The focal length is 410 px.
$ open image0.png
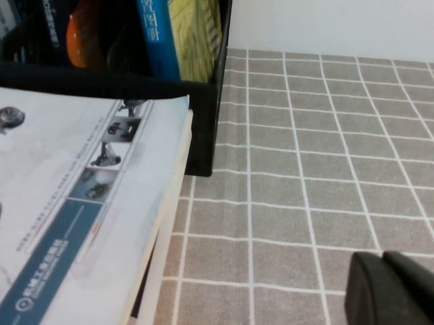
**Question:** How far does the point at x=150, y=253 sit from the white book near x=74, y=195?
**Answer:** 5.5 cm

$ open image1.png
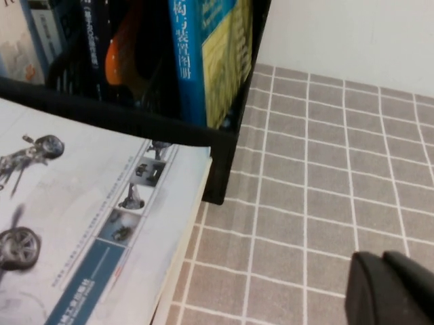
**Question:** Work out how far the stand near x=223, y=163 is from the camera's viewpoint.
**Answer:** 36.1 cm

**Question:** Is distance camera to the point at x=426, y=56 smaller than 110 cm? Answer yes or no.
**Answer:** yes

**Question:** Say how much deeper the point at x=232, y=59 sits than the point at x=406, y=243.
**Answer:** 6.5 cm

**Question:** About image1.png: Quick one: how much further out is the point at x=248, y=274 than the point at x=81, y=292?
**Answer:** 10.7 cm

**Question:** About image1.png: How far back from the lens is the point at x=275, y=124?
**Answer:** 50.5 cm

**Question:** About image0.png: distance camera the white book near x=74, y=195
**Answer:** 23.7 cm

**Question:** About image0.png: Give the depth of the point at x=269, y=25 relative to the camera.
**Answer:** 55.4 cm

